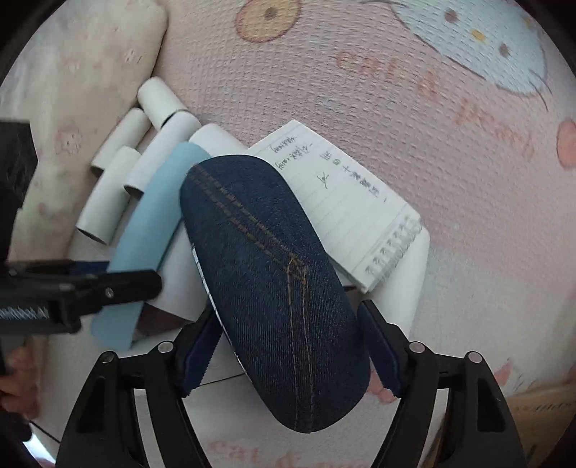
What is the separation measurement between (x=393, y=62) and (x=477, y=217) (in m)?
0.16

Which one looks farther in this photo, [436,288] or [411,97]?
[436,288]

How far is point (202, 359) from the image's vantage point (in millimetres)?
79

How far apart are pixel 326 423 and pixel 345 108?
22.0 centimetres

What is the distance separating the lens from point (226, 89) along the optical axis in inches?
7.06

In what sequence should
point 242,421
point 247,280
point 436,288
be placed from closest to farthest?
point 247,280, point 242,421, point 436,288

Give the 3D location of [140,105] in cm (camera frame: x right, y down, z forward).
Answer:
(-20.0, -18.2, 21.0)

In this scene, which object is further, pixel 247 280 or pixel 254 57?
pixel 254 57

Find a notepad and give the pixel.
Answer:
(345,201)

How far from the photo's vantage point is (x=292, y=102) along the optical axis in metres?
0.17

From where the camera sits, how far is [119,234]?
0.18 meters

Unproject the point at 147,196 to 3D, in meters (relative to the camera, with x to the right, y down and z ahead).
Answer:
(-0.099, -0.031, 0.133)

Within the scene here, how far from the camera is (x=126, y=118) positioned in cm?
19.6

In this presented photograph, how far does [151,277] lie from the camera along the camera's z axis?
122 millimetres

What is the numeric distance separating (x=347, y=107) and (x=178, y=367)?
0.20 meters

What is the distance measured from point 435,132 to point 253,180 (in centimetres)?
15.4

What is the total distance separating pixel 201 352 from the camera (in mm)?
79

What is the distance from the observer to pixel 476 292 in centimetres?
17.2
